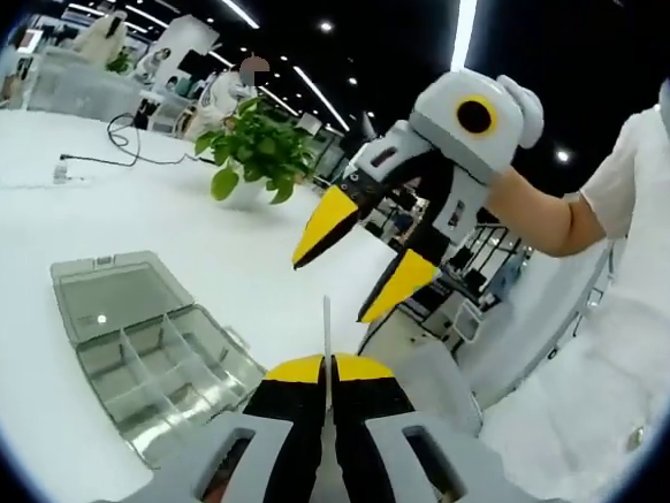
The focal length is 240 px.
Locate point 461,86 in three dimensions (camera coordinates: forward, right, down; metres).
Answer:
(0.106, 0.077, -0.098)

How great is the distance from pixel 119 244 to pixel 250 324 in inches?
9.80

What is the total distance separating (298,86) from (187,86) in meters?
2.966

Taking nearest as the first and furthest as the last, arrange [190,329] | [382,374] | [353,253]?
[382,374]
[190,329]
[353,253]

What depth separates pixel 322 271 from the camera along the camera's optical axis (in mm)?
679

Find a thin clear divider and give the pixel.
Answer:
(326, 324)

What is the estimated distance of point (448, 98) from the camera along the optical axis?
11.7cm

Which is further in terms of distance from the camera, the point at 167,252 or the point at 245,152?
the point at 245,152

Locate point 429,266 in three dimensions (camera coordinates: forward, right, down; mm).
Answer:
(127, 52, 8)

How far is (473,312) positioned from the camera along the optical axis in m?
2.212

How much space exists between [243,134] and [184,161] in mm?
364

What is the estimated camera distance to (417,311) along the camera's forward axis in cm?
302.0

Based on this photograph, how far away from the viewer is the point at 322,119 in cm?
531.3

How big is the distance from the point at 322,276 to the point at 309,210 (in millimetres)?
676

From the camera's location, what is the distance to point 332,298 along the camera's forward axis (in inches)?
22.40

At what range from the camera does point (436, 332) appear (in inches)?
112.71

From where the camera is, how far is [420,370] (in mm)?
272

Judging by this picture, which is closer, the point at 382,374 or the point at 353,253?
the point at 382,374

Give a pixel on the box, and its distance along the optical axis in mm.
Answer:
[161, 368], 183 mm
